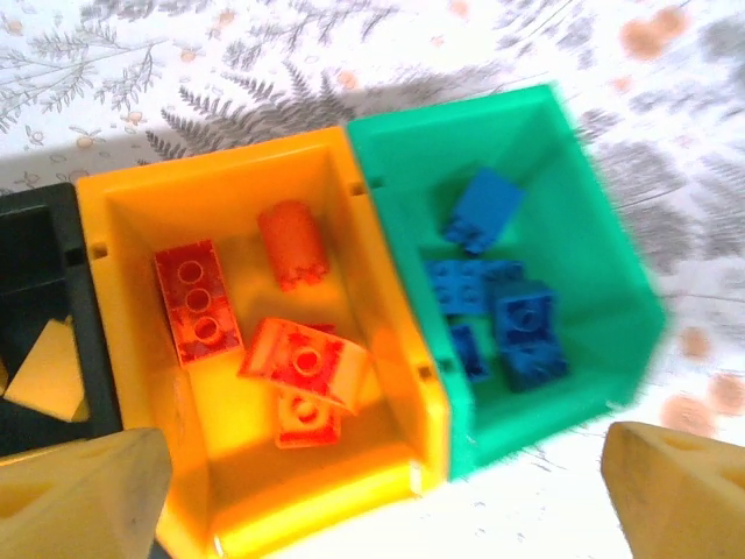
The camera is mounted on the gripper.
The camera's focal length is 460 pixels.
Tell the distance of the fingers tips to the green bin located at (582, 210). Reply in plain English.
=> Roughly 19cm.
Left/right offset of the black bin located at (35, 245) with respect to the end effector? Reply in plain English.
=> 16cm to the left, more or less.
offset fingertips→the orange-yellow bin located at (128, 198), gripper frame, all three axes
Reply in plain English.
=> The fingertips need to go 11cm to the left, 2cm up and 13cm forward.
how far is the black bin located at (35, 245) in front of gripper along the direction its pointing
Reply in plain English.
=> That'd be 12cm.
